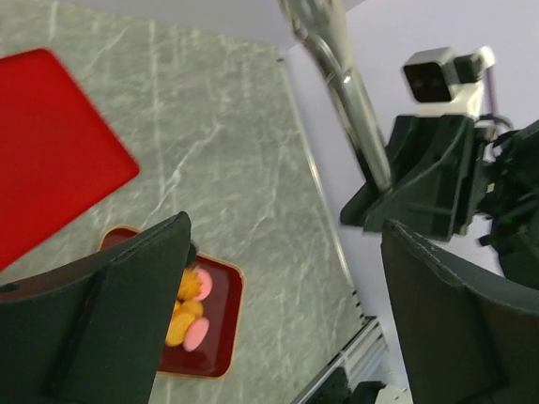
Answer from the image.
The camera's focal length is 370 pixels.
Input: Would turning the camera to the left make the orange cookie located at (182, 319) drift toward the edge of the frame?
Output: no
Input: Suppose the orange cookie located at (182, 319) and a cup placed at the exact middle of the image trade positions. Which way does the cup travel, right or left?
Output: left
